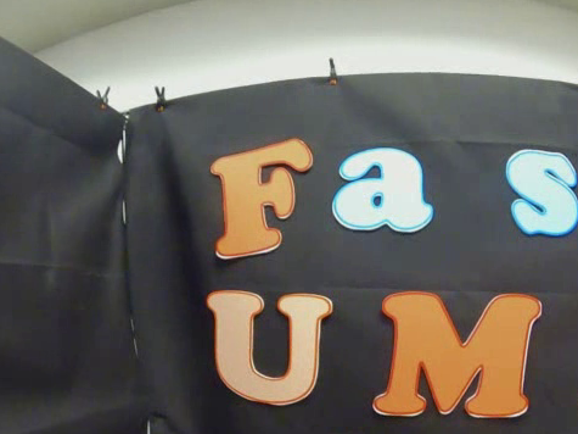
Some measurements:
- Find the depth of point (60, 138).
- 833 millimetres
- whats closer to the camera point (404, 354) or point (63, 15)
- Point (404, 354)
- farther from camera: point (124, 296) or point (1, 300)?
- Point (124, 296)
